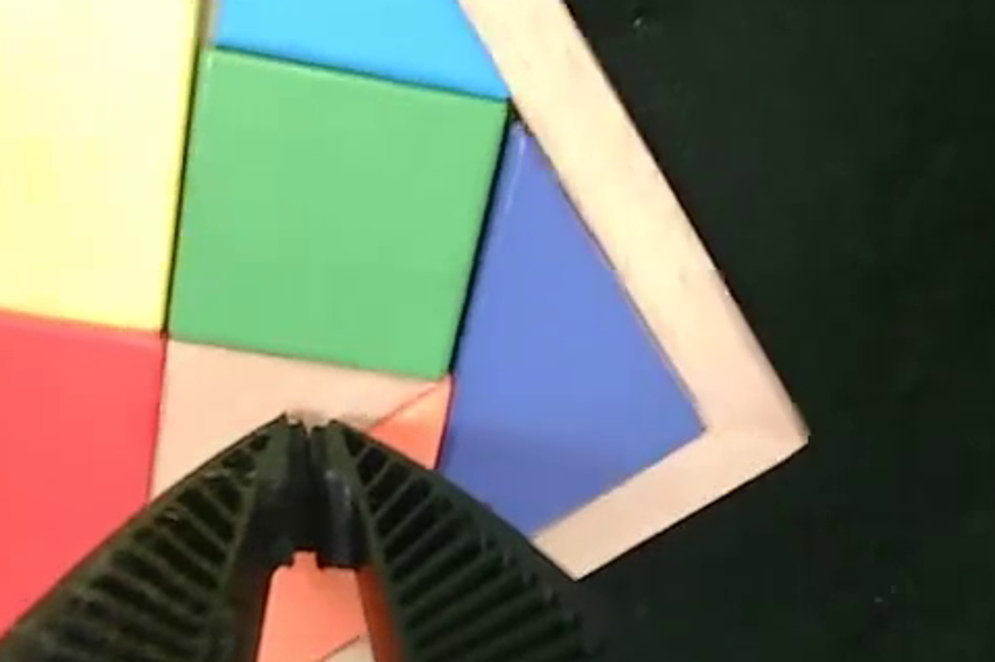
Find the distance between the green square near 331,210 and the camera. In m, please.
0.115m.
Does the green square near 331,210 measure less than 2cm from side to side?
nope
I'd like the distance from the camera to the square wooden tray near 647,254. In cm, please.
Looks like 11.8cm.
